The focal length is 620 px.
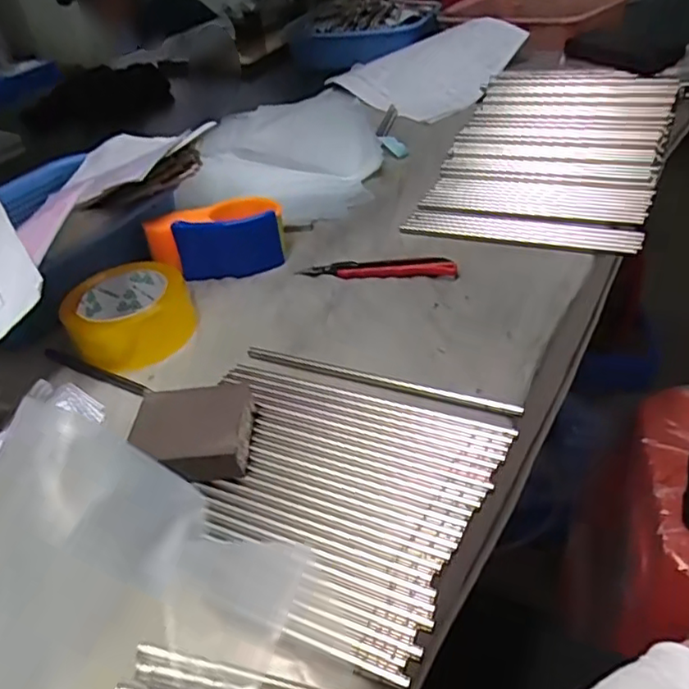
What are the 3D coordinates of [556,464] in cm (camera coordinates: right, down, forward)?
(35.2, 20.0, 102.7)

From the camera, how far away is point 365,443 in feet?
1.399

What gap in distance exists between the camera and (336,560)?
356 millimetres

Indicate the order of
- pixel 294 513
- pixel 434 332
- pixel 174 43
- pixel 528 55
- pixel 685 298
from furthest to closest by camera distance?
pixel 174 43
pixel 685 298
pixel 528 55
pixel 434 332
pixel 294 513

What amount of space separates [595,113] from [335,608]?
66.4 centimetres

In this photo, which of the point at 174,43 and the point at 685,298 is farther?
the point at 174,43

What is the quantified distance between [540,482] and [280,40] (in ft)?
3.372

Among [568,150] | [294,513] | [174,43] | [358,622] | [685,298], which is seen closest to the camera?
[358,622]

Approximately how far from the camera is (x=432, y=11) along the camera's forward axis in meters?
1.065

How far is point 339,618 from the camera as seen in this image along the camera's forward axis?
1.079ft

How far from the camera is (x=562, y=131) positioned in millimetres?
742

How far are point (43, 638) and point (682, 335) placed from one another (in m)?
1.433

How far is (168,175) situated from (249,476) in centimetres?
35.9

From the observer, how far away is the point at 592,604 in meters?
0.920

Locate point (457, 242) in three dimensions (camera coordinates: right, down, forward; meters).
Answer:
(0.112, -0.101, 0.614)

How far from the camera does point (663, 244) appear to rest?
51.17 inches

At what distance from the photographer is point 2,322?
17.39 inches

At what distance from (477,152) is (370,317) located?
1.011 ft

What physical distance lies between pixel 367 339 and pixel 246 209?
21.6cm

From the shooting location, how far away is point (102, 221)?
0.574 metres

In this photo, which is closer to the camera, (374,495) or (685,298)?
(374,495)

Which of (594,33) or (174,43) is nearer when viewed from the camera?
(594,33)

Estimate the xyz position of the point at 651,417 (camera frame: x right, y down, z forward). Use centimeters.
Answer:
(36.8, 8.8, 74.1)
